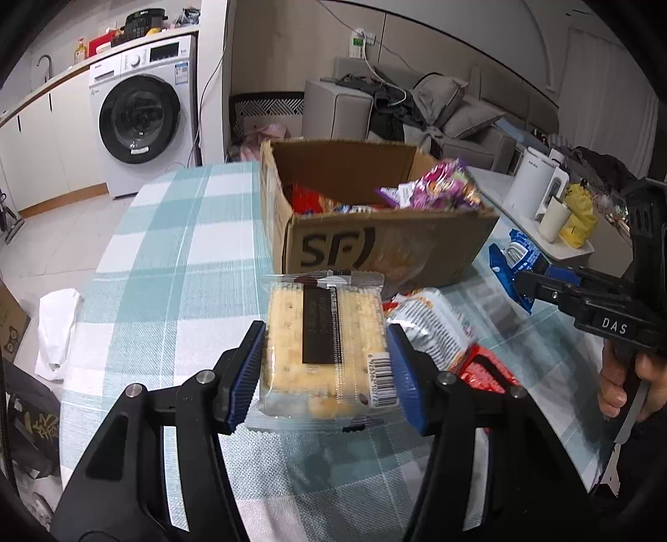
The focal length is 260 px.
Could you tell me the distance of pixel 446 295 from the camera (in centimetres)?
26.0

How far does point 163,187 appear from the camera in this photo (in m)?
0.37

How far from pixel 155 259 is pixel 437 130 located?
1.57m

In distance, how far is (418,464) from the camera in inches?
5.24

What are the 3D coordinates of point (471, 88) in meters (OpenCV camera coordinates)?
(1.279, -1.525, 1.602)

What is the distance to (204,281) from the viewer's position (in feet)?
0.78

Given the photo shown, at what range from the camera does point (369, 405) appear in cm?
9.7

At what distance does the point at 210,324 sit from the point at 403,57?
212.5 cm

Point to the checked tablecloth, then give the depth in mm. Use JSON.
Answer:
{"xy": [175, 259], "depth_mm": 254}

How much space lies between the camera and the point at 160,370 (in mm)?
163

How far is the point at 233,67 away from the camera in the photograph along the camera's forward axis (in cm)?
127.3

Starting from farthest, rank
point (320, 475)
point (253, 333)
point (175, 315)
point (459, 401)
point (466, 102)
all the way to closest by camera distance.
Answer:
point (466, 102), point (175, 315), point (320, 475), point (253, 333), point (459, 401)

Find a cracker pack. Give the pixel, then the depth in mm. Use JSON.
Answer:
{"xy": [325, 355], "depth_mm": 107}

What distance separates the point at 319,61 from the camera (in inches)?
54.46

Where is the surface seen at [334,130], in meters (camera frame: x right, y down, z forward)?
(0.040, -0.599, 1.068)

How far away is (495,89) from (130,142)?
2840 millimetres

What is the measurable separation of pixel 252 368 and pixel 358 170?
276 millimetres

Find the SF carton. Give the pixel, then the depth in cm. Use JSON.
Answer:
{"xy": [375, 246], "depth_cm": 18.9}

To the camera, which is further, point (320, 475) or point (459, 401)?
point (320, 475)

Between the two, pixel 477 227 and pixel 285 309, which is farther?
pixel 477 227
